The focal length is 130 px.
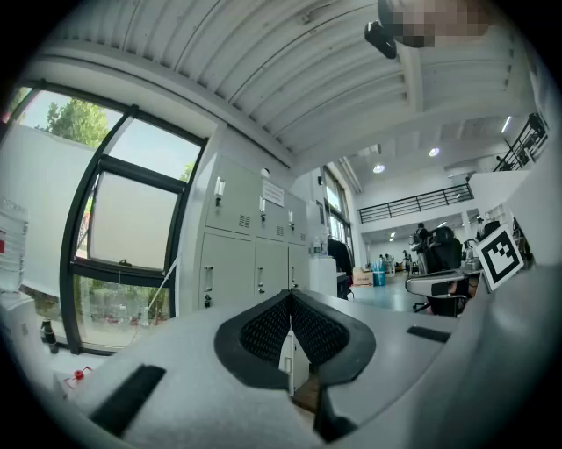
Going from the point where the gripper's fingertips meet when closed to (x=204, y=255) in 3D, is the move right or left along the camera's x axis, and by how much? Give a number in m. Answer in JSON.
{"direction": "left", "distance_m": 0.354}

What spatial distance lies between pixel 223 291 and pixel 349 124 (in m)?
2.110

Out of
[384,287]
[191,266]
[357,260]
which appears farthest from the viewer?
[357,260]

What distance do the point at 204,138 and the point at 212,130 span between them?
17.5cm

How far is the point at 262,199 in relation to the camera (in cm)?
84.2

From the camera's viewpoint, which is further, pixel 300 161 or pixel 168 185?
pixel 300 161

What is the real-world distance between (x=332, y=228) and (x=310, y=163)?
233.1 centimetres

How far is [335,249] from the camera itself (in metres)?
2.500

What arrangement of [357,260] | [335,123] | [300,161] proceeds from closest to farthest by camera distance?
[335,123] < [300,161] < [357,260]

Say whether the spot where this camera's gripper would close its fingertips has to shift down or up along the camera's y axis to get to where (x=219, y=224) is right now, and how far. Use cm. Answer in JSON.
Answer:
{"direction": "up", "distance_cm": 5.7}

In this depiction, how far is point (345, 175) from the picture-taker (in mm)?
5306

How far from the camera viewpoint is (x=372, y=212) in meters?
5.621

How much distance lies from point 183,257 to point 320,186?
2808mm

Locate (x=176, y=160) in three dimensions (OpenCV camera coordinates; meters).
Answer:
(-1.074, -0.635, 1.025)

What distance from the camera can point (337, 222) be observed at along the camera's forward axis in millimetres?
4177

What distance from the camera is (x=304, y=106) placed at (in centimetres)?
122.5

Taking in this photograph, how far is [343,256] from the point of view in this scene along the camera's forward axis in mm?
2499

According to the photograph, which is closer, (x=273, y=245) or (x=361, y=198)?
(x=273, y=245)

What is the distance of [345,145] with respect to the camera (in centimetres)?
144.6

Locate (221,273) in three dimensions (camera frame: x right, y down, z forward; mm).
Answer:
(-288, 223, 557)

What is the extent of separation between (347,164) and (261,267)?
5441 mm

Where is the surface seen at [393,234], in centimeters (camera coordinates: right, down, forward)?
(523.8, 47.0, 532.5)

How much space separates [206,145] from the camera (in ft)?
3.992

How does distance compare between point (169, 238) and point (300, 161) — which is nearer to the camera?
point (169, 238)

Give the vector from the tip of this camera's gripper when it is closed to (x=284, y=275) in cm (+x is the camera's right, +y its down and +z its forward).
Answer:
(-0.5, 29.3, 75.6)

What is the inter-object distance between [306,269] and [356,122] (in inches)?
72.70

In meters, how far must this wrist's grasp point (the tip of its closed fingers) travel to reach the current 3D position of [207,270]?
0.546
